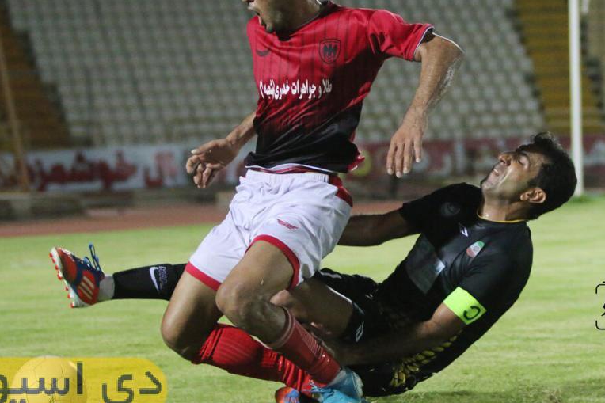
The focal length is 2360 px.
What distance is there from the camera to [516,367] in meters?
11.7

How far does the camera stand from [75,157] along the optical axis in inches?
1941

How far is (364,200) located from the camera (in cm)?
4868

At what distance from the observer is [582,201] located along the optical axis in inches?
1690

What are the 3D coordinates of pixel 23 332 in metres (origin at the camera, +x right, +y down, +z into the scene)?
(-1.72, 0.81, 14.62)

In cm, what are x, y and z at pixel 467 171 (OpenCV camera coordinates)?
(374, -68, 5350)

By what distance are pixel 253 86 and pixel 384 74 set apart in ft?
11.2

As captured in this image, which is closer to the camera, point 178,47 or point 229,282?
point 229,282

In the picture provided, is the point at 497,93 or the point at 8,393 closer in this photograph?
the point at 8,393

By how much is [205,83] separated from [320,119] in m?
46.9

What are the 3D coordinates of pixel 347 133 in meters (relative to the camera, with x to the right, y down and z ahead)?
(0.19, -0.28, 9.86)

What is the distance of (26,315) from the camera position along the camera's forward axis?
640 inches

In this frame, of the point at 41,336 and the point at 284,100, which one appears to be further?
the point at 41,336

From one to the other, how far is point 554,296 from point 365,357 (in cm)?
777

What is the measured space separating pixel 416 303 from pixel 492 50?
168 feet

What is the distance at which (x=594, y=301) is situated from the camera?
1655 centimetres

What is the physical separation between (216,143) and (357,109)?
2.94ft

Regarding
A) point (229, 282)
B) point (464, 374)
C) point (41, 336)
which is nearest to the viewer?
point (229, 282)

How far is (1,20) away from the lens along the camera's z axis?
183 feet

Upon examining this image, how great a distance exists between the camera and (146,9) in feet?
193

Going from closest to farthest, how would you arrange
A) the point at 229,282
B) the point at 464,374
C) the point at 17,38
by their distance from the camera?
the point at 229,282
the point at 464,374
the point at 17,38

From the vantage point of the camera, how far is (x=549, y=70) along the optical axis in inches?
2385

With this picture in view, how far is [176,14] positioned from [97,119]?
245 inches
